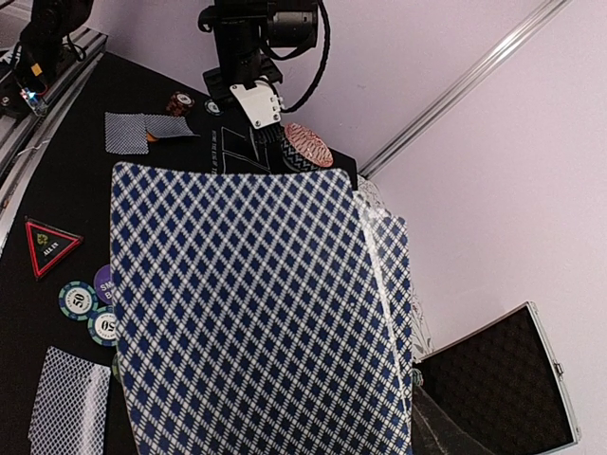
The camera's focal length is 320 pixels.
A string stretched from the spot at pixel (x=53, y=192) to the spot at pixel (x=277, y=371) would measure thirty-five centimetres.
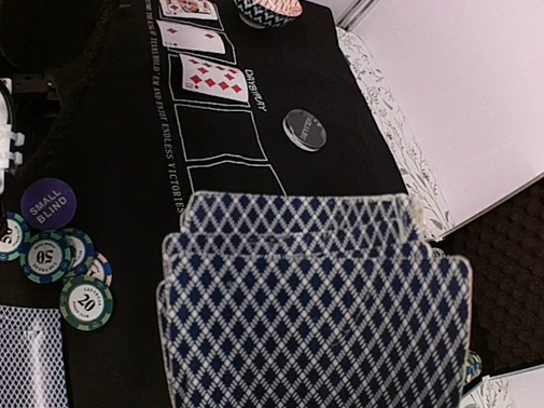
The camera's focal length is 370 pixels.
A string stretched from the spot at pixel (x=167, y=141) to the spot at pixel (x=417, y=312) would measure thirty-two centimetres.
